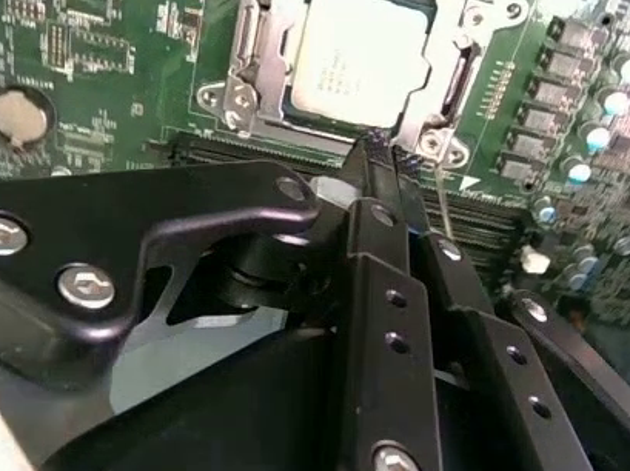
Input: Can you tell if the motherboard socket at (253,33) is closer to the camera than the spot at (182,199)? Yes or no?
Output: no
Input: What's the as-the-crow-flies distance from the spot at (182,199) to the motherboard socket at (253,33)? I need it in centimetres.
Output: Best guess: 12.2 centimetres.
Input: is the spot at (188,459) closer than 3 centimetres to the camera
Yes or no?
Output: no
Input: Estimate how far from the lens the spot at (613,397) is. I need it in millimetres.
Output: Close to 99 millimetres.
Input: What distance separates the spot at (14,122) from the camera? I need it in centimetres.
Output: The camera is 22.3 centimetres from the spot at (14,122).
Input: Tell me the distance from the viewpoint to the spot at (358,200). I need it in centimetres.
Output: Maybe 12.2 centimetres.
